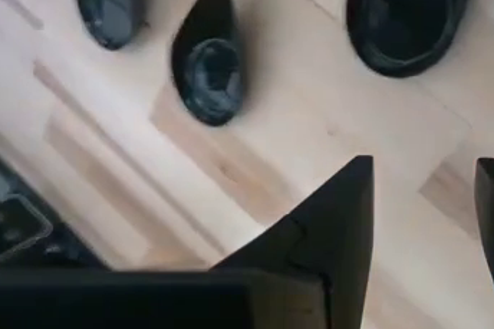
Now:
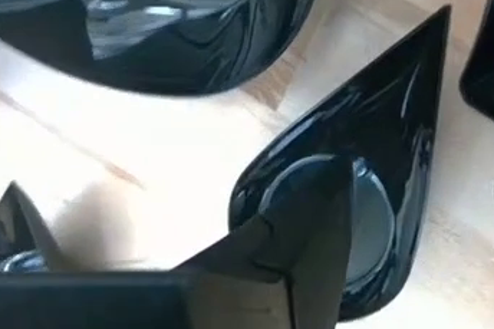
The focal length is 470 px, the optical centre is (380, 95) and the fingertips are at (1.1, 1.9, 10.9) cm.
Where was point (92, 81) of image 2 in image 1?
out of view
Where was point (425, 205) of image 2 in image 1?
[470, 0]
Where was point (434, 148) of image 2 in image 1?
out of view
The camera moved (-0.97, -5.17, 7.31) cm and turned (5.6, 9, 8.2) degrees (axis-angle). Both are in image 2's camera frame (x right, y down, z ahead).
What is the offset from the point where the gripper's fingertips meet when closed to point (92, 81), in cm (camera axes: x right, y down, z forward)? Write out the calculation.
Same point in image 1: out of view, so can't triangulate
Depth ≈ 11.1 cm
Right of the camera = (x - centre x) · depth / focal length = (92 - 380) · 11.1 / 470 = -6.8 cm
Down from the camera = (y - centre y) · depth / focal length = (81 - 95) · 11.1 / 470 = -0.3 cm
From the fingertips = (right, down, depth) - fingertips = (-6.8, -0.3, 11.1) - (1.1, 1.9, 10.9) = (-7.9, -2.2, 0.2) cm
Would closing now pinch that exact spot? no
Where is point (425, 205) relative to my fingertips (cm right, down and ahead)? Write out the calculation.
Same point in image 1: (470, 0)
Lens distortion: small
Corrected for the turn = (470, 0) rotated by (-5.6, -9, -8.2) degrees = (384, 42)
Parallax in y = 42 - 205 = -163 px
Pixels from centre = 42 - 95 = -53 px
Depth = (focal length · move down - pixels from centre · move ahead) / parallax = (470 · (-5.17) - (-53) · 7.31) / (-163) = (-2429.9 - (-387.43)) / (-163) = -2042.47 / (-163) = 12.5 cm
Right of the camera = (x - centre x) · depth / focal length = (425 - 380) · 12.5 / 470 = 1.2 cm
Down from the camera = (y - centre y) · depth / focal length = (205 - 95) · 12.5 / 470 = 2.9 cm
From the fingertips = (right, down, depth) - fingertips = (1.2, 2.9, 12.5) - (1.1, 1.9, 10.9) = (0.1, 1.0, 1.6) cm
Would closing now pinch that exact spot? maybe
